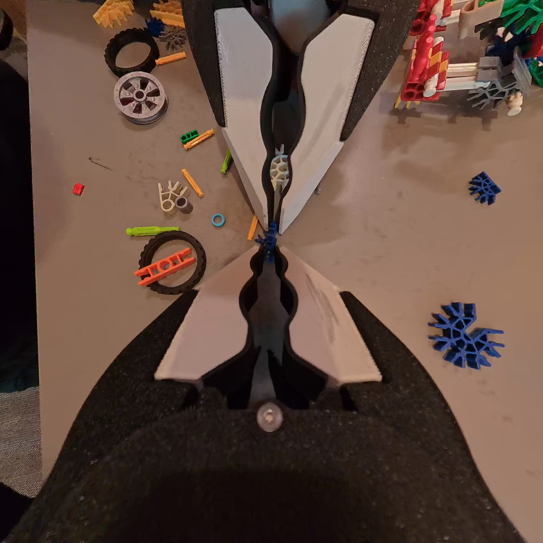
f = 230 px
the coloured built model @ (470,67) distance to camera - 14.0 cm.
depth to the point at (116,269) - 16.2 cm.
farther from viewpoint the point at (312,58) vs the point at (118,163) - The point at (118,163).
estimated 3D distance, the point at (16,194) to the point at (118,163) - 9.8 cm.
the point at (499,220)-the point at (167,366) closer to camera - The point at (167,366).
